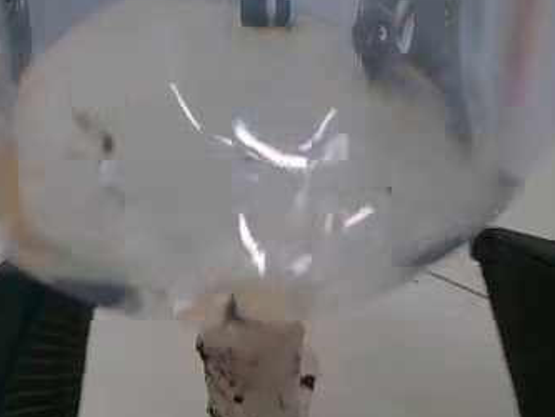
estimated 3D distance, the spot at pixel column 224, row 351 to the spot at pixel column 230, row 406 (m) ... 0.014
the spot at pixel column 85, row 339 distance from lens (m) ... 0.083
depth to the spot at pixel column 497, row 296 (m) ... 0.095
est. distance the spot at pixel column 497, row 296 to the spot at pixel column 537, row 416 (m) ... 0.016
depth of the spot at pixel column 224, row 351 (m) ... 0.083
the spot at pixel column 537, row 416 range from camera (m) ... 0.087
